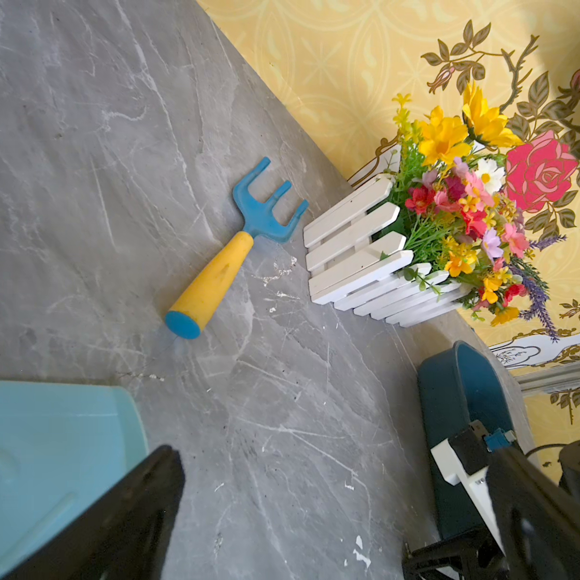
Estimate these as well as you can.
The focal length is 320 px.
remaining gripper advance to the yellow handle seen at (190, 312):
11.9cm
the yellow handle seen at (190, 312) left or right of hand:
left
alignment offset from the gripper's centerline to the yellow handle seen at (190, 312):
9.2cm left, 2.5cm down
